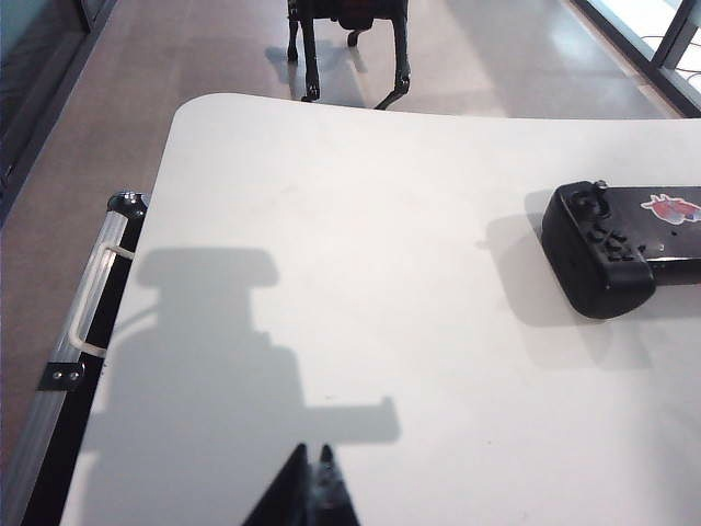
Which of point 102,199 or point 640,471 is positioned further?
point 102,199

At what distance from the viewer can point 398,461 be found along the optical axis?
0.266 m

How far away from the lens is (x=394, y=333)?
319mm

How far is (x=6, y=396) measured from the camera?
98.5 centimetres

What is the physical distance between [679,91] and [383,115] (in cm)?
193.9

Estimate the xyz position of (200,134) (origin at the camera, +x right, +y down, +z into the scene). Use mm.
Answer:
(-139, -114, 437)

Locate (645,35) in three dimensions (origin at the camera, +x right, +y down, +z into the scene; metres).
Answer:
(1.247, -0.998, 2.174)

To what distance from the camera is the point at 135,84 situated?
174.5cm

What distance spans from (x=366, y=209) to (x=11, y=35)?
1.489 metres

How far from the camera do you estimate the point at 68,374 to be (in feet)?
1.608

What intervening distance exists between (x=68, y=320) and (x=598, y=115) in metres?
1.870

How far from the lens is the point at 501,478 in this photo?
26.5 centimetres

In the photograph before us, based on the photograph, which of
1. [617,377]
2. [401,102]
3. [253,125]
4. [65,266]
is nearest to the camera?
[617,377]

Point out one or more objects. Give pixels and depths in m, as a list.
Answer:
- white handle (93, 297): 0.545 m

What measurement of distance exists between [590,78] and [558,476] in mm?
2131

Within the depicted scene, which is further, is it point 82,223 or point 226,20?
point 226,20

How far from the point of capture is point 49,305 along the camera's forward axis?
1.131 metres

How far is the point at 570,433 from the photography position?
0.936ft
